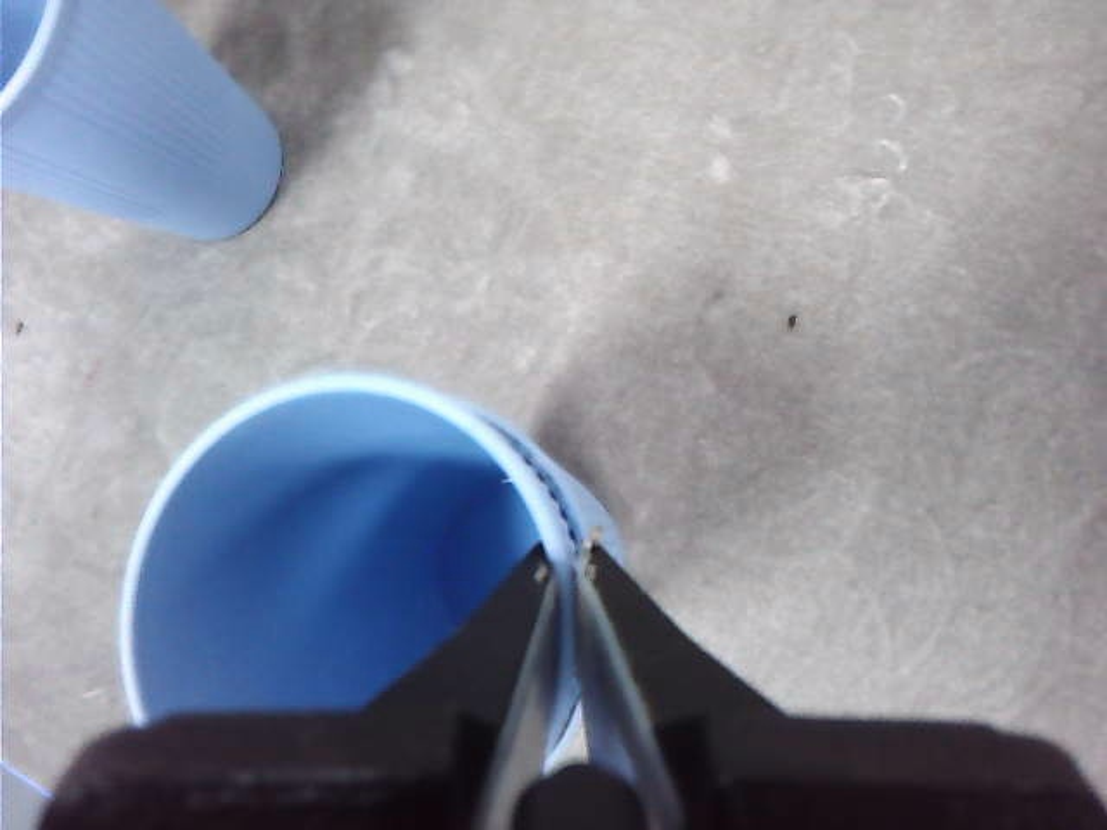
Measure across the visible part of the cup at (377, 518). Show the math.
Real size: about 7.8 cm
Opposite edges: (121, 640), (534, 444)
Size in pixels = sqrt((534 - 121)^2 + (640 - 444)^2) = 457 px
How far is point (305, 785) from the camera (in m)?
0.053
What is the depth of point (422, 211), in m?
0.279
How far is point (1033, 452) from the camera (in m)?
0.220
